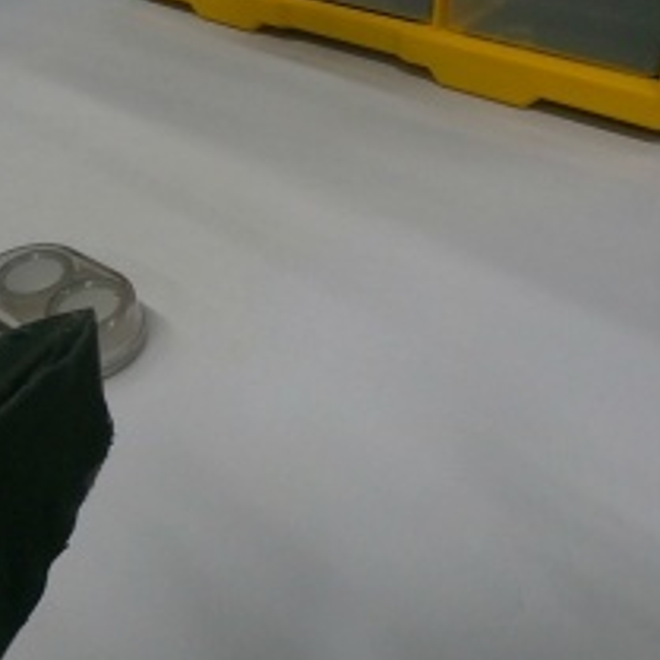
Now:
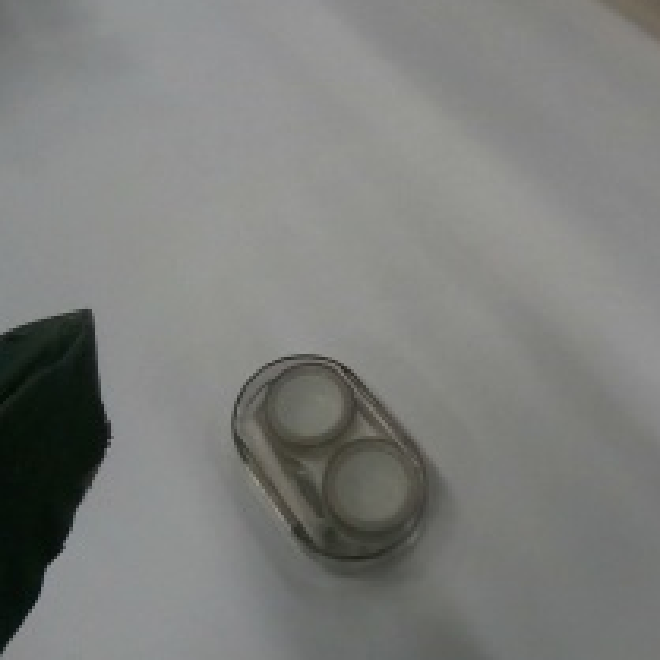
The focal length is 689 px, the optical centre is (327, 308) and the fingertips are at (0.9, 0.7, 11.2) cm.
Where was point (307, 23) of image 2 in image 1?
[28, 90]
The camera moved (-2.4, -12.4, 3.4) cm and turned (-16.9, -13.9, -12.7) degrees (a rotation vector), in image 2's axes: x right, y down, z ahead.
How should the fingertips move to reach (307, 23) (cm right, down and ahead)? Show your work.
Same point in image 1: (28, 90)
Lens distortion: small
Without the rotation = (28, 90) rotated by (16.9, 13.9, 12.7) degrees = (262, -190)
Shift in y = -190 − 23 = -213 px
Pixels from centre = -190 − 308 = -498 px
Depth = (focal length × move down − pixels from centre × move ahead) / shift = (689 × (-12.4) − (-498) × 3.4) / (-213) = (-8543.6 − (-1693.2)) / (-213) = -6850.4 / (-213) = 32.2 cm
Right of the camera = (x − centre x) × depth / focal length = (307 − 327) × 32.2 / 689 = -0.9 cm
Down from the camera = (y − centre y) × depth / focal length = (23 − 308) × 32.2 / 689 = -13.3 cm
Offset = (right, down, depth) − fingertips = (-0.9, -13.3, 32.2) − (0.9, 0.7, 11.2) = (-1.8, -14.0, 21.0) cm
Between the fingers? no
